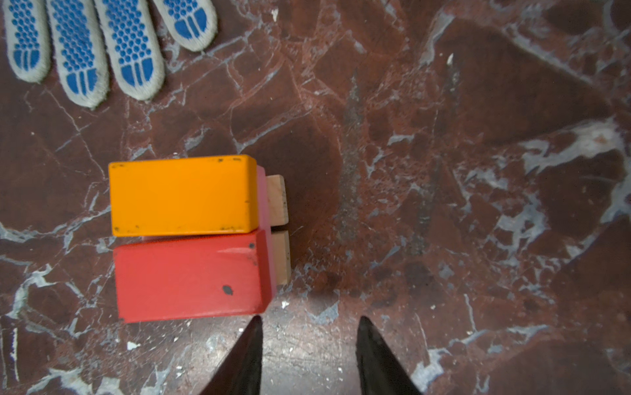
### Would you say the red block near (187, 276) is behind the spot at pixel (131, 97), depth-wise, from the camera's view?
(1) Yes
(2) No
2

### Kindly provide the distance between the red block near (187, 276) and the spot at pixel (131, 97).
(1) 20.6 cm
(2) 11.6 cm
2

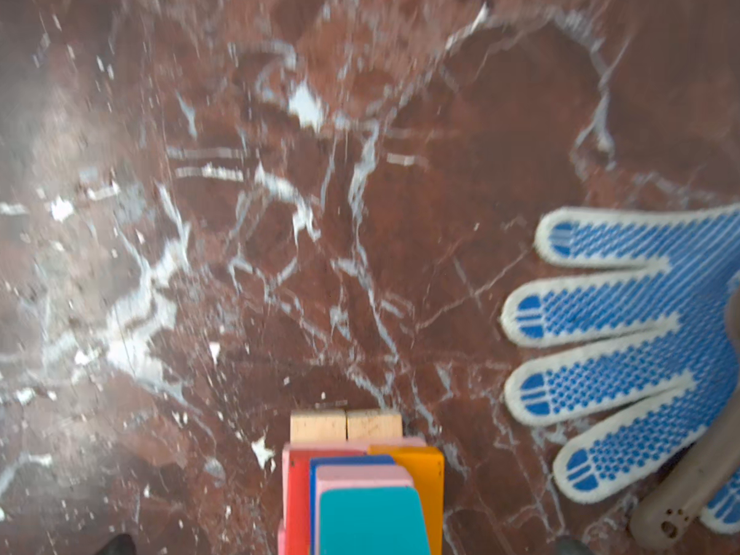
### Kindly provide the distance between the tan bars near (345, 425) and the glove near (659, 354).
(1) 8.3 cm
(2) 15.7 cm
2

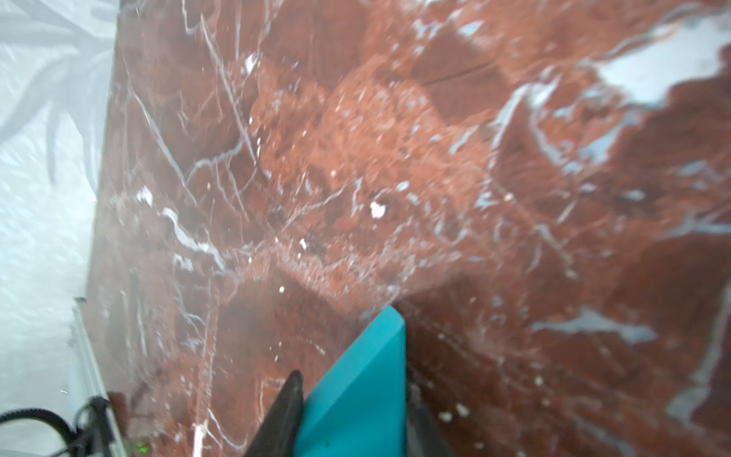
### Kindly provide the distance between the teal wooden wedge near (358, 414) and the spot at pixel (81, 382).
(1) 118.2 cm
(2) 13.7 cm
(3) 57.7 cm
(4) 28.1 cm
3

